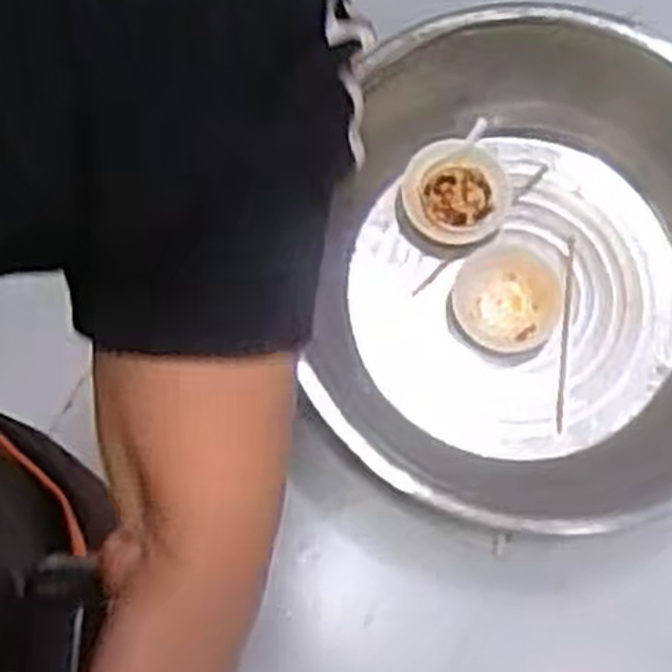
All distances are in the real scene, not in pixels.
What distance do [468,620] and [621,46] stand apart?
69.3cm

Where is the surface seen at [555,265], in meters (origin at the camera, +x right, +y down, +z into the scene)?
(0.276, -0.090, 1.317)

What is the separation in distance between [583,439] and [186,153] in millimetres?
1056

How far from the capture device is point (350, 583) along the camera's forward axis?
4.086 feet

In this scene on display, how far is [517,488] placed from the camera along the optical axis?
120.4 centimetres

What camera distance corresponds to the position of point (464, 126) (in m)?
1.307

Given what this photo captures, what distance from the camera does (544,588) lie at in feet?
4.104

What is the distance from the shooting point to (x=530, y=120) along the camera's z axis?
1.300 metres

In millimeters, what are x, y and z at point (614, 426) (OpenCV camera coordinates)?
(337, 108, 1277)

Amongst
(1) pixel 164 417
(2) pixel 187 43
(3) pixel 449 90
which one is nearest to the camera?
(2) pixel 187 43

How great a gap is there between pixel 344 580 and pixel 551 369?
354 mm

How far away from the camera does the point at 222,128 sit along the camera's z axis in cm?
28.7

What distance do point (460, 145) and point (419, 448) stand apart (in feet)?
1.250

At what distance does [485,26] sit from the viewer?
1.246m

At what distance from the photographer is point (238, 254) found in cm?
31.7

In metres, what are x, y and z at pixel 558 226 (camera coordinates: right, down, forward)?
(0.287, -0.142, 1.348)

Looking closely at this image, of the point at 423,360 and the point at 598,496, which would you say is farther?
the point at 423,360

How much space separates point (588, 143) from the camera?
1.295m

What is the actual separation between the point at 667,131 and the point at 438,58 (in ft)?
0.946

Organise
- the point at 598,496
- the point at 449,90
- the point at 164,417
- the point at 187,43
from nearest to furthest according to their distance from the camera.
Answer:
the point at 187,43 → the point at 164,417 → the point at 598,496 → the point at 449,90

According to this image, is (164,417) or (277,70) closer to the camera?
(277,70)

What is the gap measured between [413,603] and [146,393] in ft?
3.229

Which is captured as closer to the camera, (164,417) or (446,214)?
(164,417)
